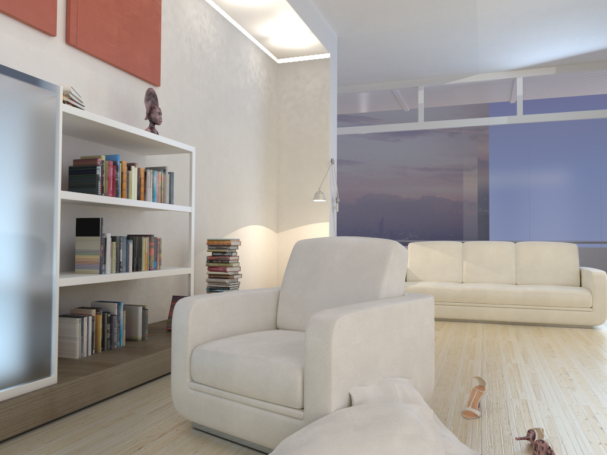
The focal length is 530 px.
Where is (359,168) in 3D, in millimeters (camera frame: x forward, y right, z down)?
(13912, 1483, -1561)

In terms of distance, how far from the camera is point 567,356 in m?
3.86

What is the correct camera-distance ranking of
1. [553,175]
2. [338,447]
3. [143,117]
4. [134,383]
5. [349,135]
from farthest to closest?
[349,135]
[553,175]
[143,117]
[134,383]
[338,447]

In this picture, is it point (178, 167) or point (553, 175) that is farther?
point (553, 175)

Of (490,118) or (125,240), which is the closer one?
(125,240)

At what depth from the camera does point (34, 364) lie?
233cm

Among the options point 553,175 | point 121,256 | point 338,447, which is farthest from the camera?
point 553,175

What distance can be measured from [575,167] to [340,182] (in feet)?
21.3

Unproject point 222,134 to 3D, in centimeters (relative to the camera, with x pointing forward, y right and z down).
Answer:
(545, -84, -96)

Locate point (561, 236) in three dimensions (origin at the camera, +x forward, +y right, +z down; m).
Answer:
(8.10, 3.98, 0.14)

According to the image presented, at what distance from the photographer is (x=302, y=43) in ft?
20.9

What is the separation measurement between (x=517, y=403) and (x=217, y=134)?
3.77 meters

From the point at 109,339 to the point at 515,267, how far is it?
4491mm

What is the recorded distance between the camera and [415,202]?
1451cm

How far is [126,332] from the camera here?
3521 millimetres

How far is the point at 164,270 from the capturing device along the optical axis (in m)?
3.66

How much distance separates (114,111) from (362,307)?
8.84ft

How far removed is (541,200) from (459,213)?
22.5 ft

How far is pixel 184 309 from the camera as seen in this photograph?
2363 mm

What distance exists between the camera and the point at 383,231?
14.1m

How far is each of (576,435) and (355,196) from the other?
38.4ft

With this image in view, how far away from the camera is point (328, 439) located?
1.69 meters

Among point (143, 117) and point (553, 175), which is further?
point (553, 175)
